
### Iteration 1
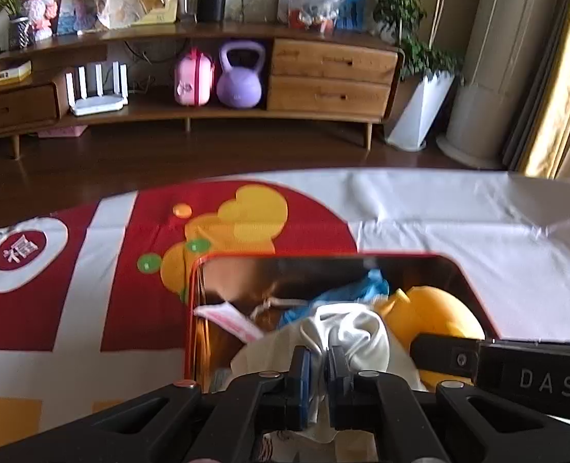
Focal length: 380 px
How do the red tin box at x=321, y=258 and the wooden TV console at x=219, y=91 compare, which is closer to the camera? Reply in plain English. It looks like the red tin box is nearer.

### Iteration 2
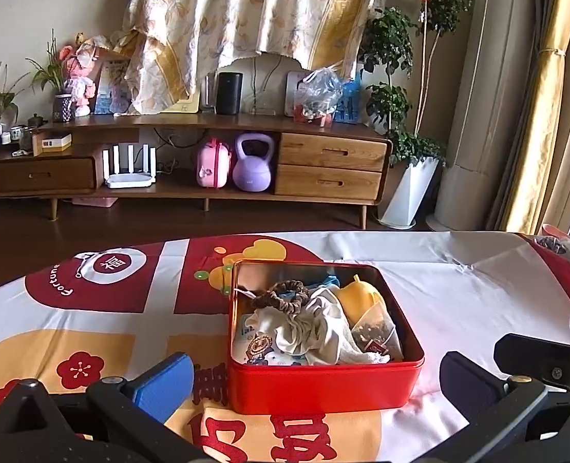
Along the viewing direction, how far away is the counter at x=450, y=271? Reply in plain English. About 0.62 meters.
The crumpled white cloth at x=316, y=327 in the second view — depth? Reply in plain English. It's roughly 0.36 meters from the lens.
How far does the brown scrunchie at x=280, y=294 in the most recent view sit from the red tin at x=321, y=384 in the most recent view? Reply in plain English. approx 0.12 meters
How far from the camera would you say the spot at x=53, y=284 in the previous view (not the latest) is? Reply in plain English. The spot at x=53, y=284 in the previous view (not the latest) sits about 0.28 meters away.
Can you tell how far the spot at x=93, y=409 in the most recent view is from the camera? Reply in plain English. It's 0.08 meters away.
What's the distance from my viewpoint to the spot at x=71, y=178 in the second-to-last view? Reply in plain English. Estimated at 1.30 meters.
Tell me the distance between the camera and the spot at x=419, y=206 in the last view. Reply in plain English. 2.12 meters or so.
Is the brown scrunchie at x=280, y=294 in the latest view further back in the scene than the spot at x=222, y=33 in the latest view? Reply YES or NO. NO.
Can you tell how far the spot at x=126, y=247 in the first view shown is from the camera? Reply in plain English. Somewhere near 0.33 meters.
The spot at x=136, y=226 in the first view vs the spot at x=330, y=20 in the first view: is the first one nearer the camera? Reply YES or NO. YES.
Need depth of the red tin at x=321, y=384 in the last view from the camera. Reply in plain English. 0.32 meters.
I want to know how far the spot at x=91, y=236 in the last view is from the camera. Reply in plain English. About 1.60 meters from the camera.
